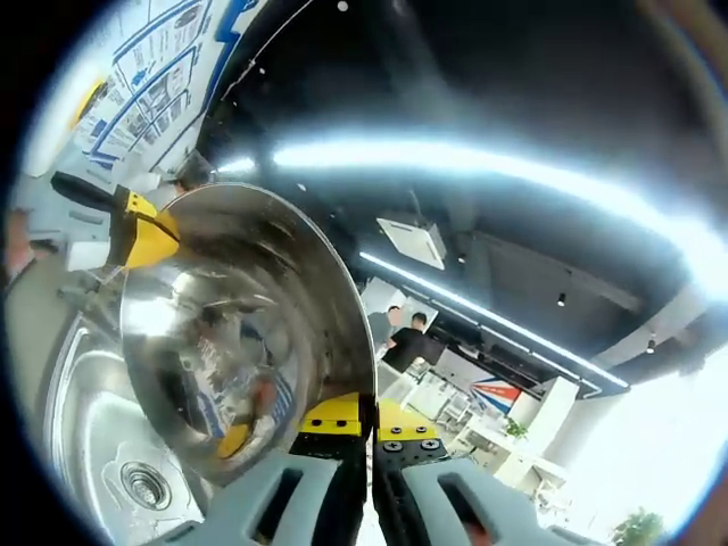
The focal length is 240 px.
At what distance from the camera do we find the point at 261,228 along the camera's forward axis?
0.119m

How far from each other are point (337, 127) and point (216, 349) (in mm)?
3185

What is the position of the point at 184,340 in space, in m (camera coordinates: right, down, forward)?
(-0.135, 0.042, 0.126)

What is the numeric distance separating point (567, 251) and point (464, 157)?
1569 millimetres

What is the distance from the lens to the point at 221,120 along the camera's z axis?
3.417 meters

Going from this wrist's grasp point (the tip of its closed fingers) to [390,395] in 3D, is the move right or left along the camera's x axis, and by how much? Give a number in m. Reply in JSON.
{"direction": "right", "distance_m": 0.123}

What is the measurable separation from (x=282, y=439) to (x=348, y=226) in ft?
16.537

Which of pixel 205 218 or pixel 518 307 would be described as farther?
pixel 518 307

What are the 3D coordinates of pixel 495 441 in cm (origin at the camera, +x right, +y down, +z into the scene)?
(181.0, 244.5, 272.3)

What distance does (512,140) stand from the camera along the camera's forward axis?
5.044 ft

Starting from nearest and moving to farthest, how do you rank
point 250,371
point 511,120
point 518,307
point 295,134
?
point 250,371
point 511,120
point 295,134
point 518,307

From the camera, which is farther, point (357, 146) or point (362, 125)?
point (357, 146)

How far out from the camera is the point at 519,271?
2.849 m

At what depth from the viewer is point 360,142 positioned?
263.5 cm

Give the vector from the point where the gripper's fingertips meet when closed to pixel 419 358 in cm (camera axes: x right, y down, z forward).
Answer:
(54.7, 95.5, 285.2)

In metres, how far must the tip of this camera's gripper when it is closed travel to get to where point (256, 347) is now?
0.091

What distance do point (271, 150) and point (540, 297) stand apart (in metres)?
5.236

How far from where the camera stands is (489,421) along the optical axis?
3.395m

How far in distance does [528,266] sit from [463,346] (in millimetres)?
3510

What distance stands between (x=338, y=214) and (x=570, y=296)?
4345mm

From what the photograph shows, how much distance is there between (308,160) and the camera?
3499 mm

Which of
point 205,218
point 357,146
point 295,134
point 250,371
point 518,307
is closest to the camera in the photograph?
point 205,218

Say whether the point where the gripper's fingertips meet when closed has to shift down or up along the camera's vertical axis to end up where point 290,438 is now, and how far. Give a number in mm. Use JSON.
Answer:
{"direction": "down", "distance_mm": 40}

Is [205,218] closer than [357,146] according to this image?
Yes

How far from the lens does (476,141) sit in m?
1.787

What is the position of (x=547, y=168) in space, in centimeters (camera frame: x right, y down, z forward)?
(123.0, -80.5, 126.4)

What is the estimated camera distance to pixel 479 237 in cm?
286.5
